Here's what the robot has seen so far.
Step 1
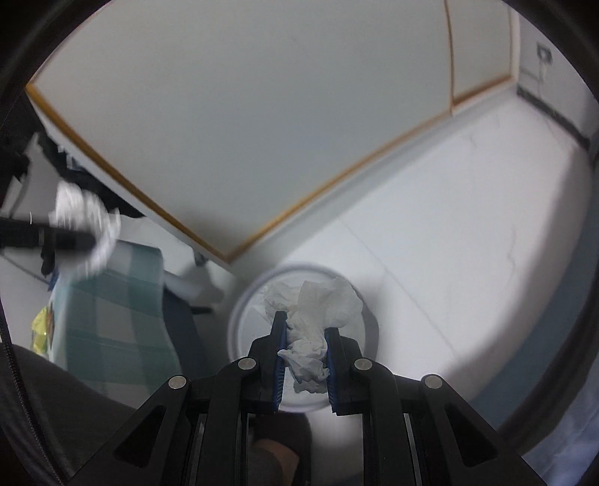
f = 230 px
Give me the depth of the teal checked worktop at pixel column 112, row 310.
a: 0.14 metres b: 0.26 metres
b: 0.26 metres
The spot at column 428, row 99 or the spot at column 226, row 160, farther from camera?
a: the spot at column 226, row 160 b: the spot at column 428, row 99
b: the spot at column 428, row 99
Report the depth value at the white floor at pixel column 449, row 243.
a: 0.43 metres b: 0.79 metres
a: 0.43 metres
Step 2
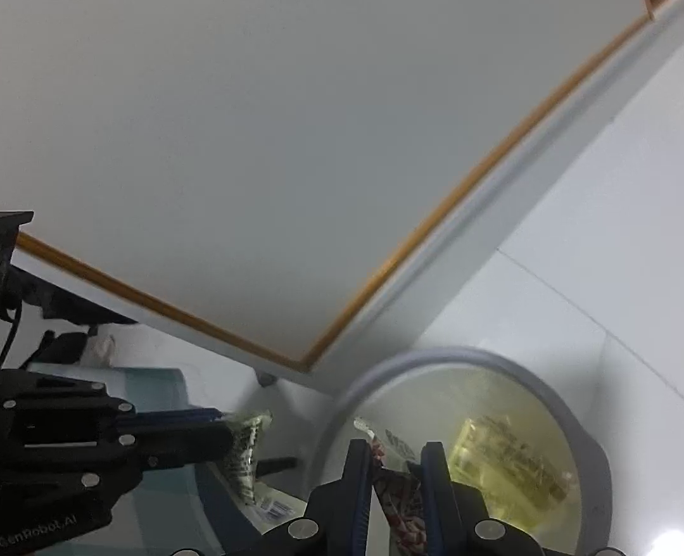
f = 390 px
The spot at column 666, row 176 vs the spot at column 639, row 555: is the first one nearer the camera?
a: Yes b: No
b: No
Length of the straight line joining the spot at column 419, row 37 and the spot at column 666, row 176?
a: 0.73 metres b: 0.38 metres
b: 0.38 metres
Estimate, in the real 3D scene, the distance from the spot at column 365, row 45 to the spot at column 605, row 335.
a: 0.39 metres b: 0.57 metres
a: 0.39 metres
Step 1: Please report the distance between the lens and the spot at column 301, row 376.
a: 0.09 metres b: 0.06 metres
a: 0.09 metres
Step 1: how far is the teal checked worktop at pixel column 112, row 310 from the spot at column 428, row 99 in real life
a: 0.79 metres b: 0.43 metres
a: 0.79 metres
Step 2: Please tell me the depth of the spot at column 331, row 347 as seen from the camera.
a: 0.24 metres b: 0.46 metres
b: 0.46 metres
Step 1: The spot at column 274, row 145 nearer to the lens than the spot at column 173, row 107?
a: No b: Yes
a: No
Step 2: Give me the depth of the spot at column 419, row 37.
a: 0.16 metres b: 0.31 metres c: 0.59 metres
b: 0.31 metres
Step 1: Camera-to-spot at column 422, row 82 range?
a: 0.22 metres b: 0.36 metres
b: 0.36 metres
